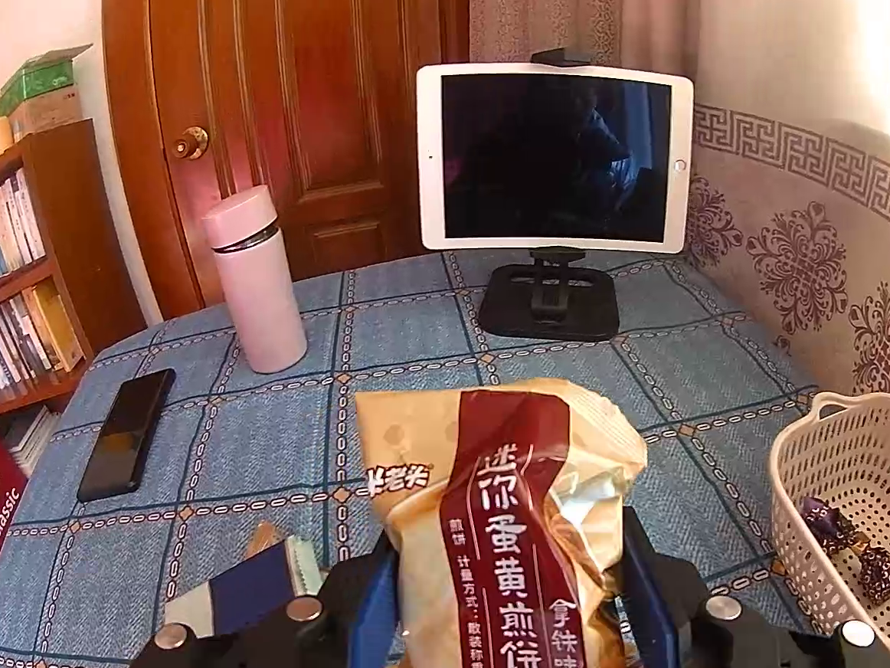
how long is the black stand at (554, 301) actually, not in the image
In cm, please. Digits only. 13.9
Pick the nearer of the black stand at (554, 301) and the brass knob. black stand
